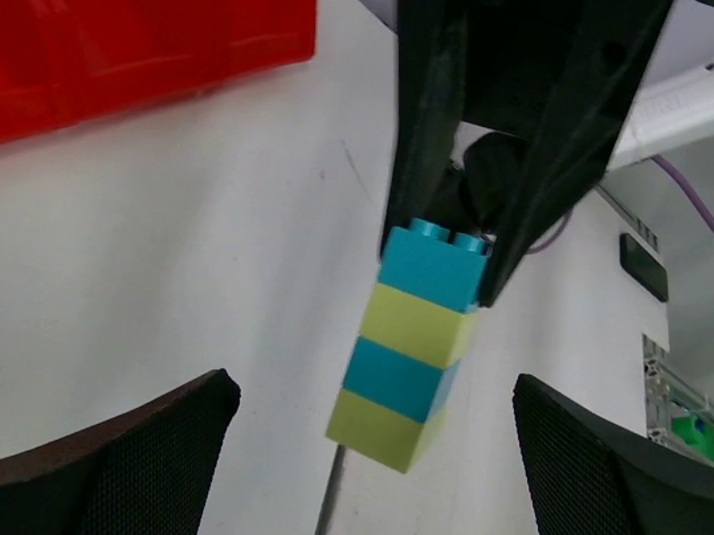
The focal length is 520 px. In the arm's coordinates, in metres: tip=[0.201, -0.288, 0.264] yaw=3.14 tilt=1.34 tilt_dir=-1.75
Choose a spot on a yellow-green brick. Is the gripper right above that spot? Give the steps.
Yellow-green brick: at (406, 323)
Going straight down, the gripper lands at: (148, 466)
Offset right in the image ≈ 0.013 m
Offset up in the image ≈ 0.021 m
Image right, in the arm's axes = (cos(yaw), sin(yaw)) = (cos(3.14), sin(3.14)) = (-1.000, 0.002)
Image up, in the arm's axes = (-sin(yaw), cos(yaw)) = (-0.002, -1.000)
Move = offset right × image right + offset up × image up = 0.013 × (-1.000, 0.002) + 0.021 × (-0.002, -1.000) = (-0.013, -0.021) m
New position = tip + move = (0.201, -0.288) + (-0.013, -0.021) = (0.188, -0.309) m
Distance to move = √((-0.013)² + (-0.021)²) = 0.025 m
Lined up (within 0.02 m)? 0.025 ≥ 0.02, so no
